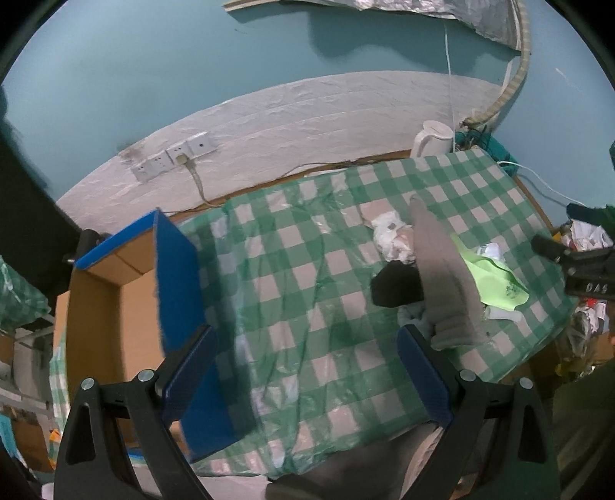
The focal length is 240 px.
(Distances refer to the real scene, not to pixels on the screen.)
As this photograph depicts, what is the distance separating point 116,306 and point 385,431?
478 millimetres

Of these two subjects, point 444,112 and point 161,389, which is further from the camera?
point 444,112

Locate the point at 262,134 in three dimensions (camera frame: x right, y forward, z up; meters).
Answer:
(-0.149, 0.718, 0.428)

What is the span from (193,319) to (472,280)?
34.3cm

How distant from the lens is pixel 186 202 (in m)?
0.88

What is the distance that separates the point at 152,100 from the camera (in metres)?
0.48

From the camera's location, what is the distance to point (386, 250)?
29.5 cm

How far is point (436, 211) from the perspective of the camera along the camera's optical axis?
355mm

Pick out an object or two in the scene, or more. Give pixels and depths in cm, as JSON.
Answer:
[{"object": "green checked tablecloth", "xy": [292, 292], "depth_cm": 30.7}, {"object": "lime green cloth", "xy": [492, 281], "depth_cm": 23.9}, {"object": "white patterned cloth", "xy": [392, 235], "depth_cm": 29.4}, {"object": "blue cardboard box", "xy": [130, 285], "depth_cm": 35.2}, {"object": "long grey cloth", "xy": [442, 273], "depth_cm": 21.7}]

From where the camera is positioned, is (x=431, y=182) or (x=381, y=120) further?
(x=381, y=120)

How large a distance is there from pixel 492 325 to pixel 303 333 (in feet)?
0.87

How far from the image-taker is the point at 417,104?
690mm

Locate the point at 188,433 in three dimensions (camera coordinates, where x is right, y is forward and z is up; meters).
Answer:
(-0.102, 0.145, -0.152)

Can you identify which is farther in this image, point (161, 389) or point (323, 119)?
point (323, 119)

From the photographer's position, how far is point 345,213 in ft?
1.20

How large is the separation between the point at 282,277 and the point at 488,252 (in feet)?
0.97

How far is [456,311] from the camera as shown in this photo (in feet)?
0.64

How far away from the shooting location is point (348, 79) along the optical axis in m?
0.59
